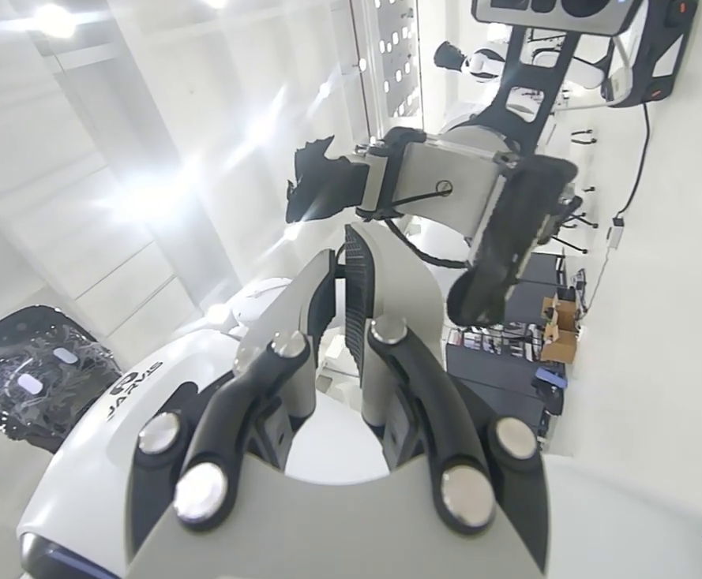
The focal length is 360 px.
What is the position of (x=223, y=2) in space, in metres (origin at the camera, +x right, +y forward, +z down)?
(-1.519, 3.710, -3.415)

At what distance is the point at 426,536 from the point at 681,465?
2.235 m

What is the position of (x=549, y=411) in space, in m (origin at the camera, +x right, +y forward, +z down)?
(2.245, 4.272, 1.333)

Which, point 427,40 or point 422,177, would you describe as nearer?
point 422,177

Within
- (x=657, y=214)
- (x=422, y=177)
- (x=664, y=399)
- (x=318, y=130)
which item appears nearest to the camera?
(x=422, y=177)

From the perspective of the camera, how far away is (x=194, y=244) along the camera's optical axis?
425.4 centimetres

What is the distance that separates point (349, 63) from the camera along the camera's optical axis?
6.052 meters

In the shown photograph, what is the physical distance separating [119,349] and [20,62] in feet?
8.130

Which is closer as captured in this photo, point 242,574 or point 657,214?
point 242,574

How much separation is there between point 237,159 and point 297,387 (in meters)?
5.032

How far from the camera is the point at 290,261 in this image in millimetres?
6104

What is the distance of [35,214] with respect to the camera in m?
2.519

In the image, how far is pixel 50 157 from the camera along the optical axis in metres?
2.491

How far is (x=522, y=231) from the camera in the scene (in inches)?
7.28

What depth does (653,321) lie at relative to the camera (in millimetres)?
2132

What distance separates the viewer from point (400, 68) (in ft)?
20.991

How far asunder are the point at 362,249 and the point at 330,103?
671.5 centimetres

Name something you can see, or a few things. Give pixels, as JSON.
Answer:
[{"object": "thin dark strand", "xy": [403, 198]}]
